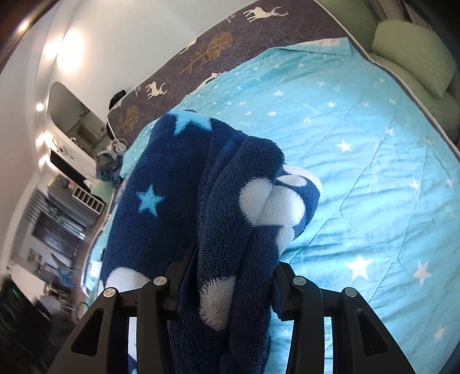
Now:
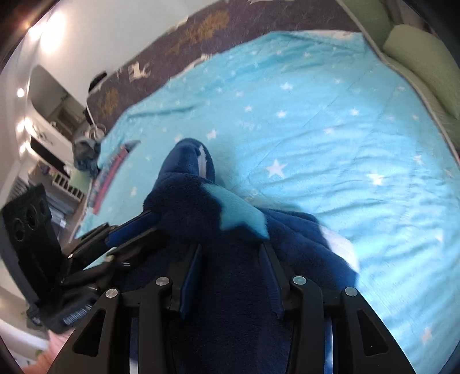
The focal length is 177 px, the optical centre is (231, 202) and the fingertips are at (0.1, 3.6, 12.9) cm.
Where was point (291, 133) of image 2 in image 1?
[278, 125]
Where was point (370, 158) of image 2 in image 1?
[340, 134]
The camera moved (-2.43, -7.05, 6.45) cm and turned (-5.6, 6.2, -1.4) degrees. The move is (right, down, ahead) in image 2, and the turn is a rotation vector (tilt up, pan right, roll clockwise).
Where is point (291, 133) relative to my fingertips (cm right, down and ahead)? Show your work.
Same point in image 1: (278, 125)
Lens distortion: small
Without the rotation = (278, 125) rotated by (5.6, -6.2, 1.4) degrees = (262, 107)
Disparity in x = 262 - 291 = -29 px
Pixels from centre = 262 - 231 = 31 px
Depth = (focal length × move right - pixels from centre × move ahead) / disparity = (177 × (-2.43) - 31 × 6.45) / (-29) = (-430.11 - 199.95) / (-29) = -630.06 / (-29) = 21.7 cm
Right of the camera ≈ 8.1 cm
Down from the camera ≈ -9.3 cm
Offset = (right, down, depth) - fingertips = (8.1, -9.3, 21.7) - (0.1, 3.6, 12.9) = (8.0, -12.9, 8.8) cm
Between the fingers? no
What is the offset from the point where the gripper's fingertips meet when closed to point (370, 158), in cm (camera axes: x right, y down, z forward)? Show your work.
Same point in image 1: (340, 134)
Lens distortion: too large to triangulate
Depth ≈ 15.4 cm
Right of the camera ≈ 16.1 cm
Down from the camera ≈ -5.0 cm
Offset = (right, down, depth) - fingertips = (16.1, -5.0, 15.4) - (0.1, 3.6, 12.9) = (16.0, -8.6, 2.5) cm
Between the fingers? no
